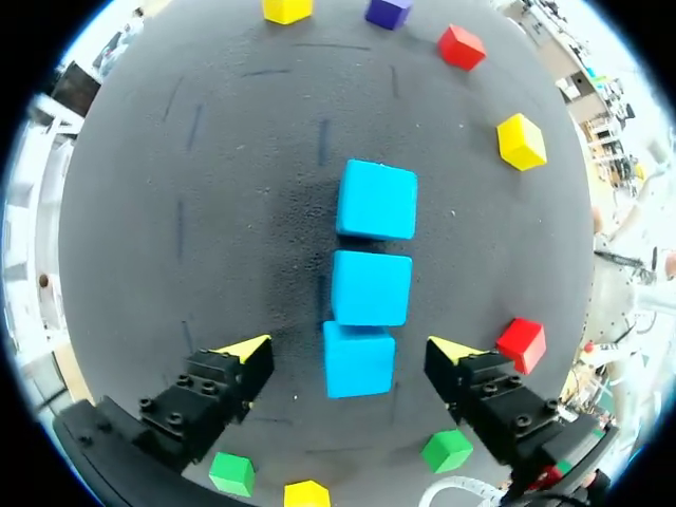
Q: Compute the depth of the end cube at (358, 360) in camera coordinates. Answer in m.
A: 0.090 m
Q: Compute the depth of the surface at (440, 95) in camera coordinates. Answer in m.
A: 0.123 m
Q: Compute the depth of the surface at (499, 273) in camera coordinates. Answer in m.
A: 0.134 m
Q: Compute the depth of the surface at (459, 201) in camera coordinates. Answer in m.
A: 0.127 m
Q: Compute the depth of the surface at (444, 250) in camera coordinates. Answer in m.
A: 0.126 m
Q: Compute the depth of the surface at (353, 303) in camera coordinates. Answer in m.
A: 0.088 m
